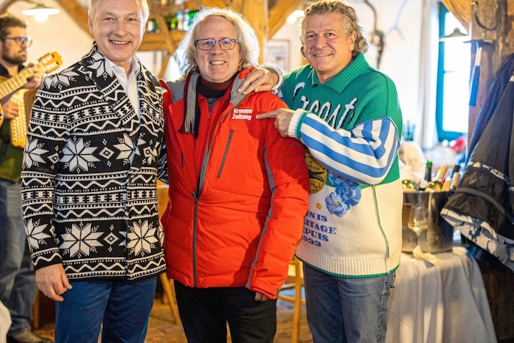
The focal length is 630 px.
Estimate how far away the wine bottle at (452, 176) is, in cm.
306.9
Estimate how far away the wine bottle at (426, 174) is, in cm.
327.7
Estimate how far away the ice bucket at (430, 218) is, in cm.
291.4
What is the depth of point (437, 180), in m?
3.03
